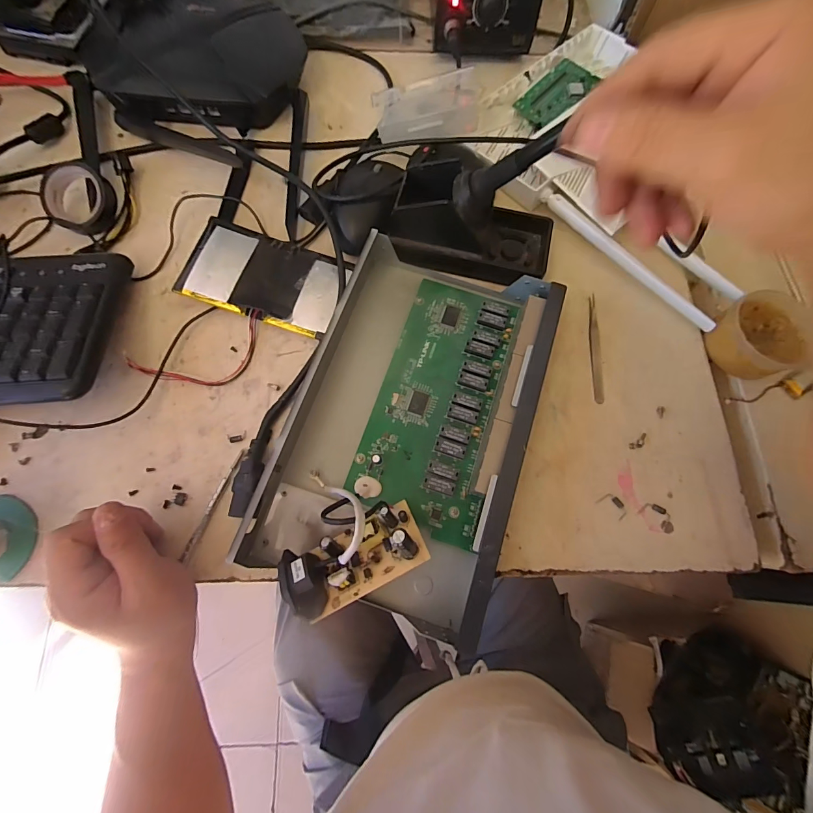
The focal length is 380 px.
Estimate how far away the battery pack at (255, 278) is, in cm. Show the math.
Edges: (190, 256), (336, 305)
Actual size across the view ≈ 14.2 cm
Size in pixels = √((336 − 190)² + (305 − 256)²) = 154 px
Depth = focal length × actual size ÷ size in pixels = 380 × 14.2 ÷ 154 = 35.0 cm
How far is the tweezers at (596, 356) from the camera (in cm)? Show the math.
Edges: (590, 295), (599, 404)
Actual size across the view ≈ 10.2 cm
Size in pixels = √((599 − 590)² + (404 − 295)²) = 109 px
Depth = focal length × actual size ÷ size in pixels = 380 × 10.2 ÷ 109 = 35.6 cm
